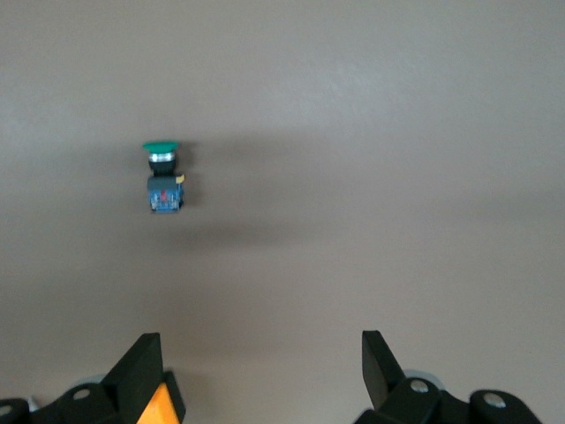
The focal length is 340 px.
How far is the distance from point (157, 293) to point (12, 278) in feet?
0.618

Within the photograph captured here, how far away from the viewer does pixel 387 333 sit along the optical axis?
1.511 ft

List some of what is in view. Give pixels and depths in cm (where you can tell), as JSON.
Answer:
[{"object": "orange box", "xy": [155, 405]}, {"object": "button", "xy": [162, 182], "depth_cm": 38.6}]

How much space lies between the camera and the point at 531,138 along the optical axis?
15.52 inches

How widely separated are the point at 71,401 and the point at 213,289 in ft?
1.143

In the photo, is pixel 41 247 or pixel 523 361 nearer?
pixel 41 247

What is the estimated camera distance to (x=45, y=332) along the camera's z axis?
0.460m

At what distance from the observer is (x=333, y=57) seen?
1.222ft

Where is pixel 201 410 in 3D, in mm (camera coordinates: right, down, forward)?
(-120, 286, 493)

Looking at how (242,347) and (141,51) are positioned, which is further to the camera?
(242,347)

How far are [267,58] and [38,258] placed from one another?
0.378 m

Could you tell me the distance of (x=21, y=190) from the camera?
410 mm

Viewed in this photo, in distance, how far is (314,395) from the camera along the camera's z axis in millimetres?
487

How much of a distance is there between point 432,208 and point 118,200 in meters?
0.383

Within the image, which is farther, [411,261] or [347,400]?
[347,400]

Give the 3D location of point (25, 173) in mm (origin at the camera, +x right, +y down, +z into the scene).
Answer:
(-311, -48, 405)

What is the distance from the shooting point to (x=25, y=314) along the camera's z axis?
45.3cm

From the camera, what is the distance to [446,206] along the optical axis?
416 mm
